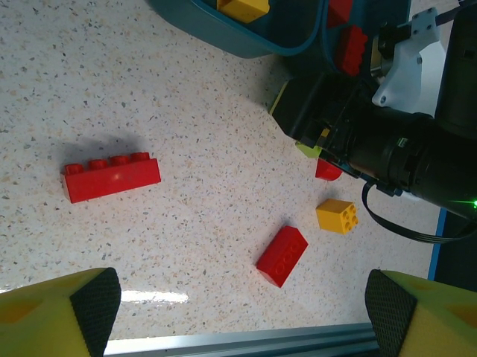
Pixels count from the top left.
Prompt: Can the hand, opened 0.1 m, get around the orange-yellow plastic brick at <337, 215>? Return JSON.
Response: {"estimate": true}

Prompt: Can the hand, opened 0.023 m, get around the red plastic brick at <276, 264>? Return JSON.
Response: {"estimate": false}

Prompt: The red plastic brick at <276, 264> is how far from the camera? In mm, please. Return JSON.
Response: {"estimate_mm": 322}

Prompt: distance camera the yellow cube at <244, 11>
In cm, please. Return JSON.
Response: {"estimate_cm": 27.2}

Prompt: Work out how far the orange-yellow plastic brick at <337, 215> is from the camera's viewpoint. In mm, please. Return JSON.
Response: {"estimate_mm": 365}

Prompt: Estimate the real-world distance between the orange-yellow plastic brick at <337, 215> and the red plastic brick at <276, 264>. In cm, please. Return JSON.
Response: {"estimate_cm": 10.5}

